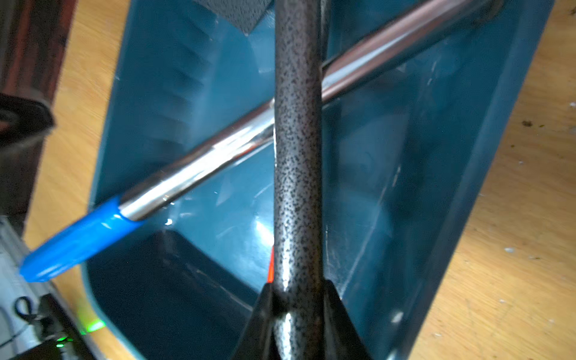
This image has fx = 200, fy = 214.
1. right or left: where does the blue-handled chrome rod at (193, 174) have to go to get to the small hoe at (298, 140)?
Right.
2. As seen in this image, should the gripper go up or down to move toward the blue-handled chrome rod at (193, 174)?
Up.
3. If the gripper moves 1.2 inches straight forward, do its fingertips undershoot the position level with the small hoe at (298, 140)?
Nope.
